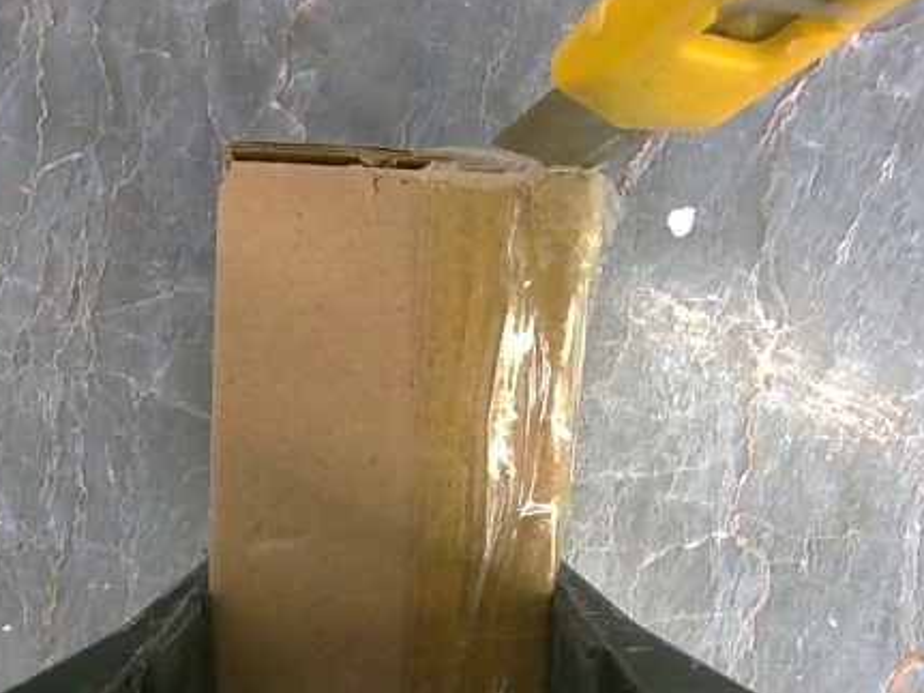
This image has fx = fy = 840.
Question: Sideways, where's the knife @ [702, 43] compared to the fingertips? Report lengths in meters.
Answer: 0.031 meters right

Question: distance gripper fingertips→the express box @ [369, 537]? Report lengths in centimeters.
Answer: approximately 3.1 centimeters

